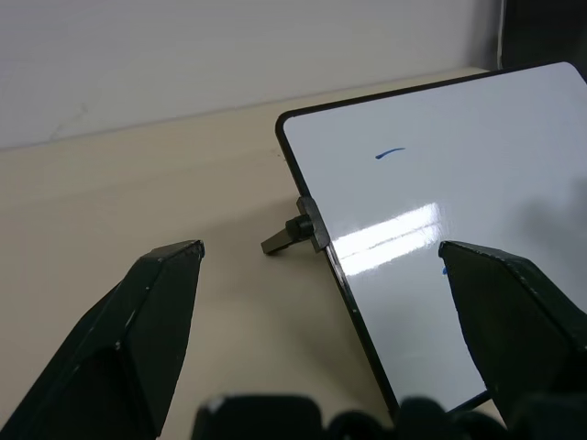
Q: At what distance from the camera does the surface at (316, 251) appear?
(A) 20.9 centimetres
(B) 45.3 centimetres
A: A
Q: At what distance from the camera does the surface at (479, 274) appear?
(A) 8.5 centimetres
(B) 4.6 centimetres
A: A
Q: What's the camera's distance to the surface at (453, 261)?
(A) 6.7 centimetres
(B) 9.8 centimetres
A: B
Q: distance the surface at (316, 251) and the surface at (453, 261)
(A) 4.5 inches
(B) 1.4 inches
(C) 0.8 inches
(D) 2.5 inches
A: A
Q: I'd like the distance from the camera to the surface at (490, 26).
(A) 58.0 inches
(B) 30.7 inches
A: B
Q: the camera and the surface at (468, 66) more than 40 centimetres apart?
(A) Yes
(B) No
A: A
